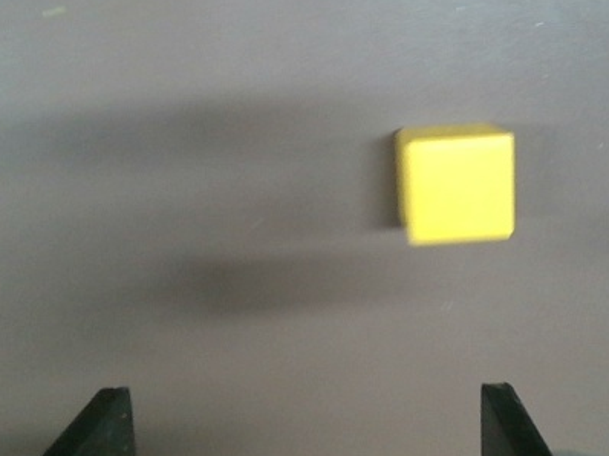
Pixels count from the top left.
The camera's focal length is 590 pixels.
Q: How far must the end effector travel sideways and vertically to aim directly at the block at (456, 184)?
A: Right by 6.3 cm and up by 4.5 cm.
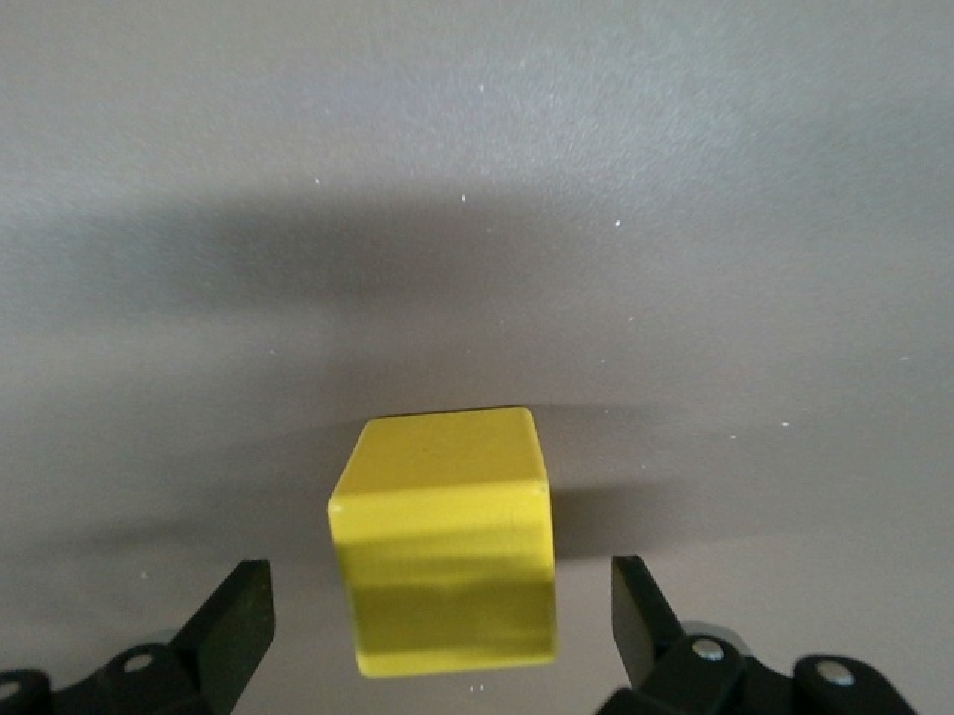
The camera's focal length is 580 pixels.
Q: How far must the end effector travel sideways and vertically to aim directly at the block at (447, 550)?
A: Right by 0.3 cm and up by 1.8 cm.
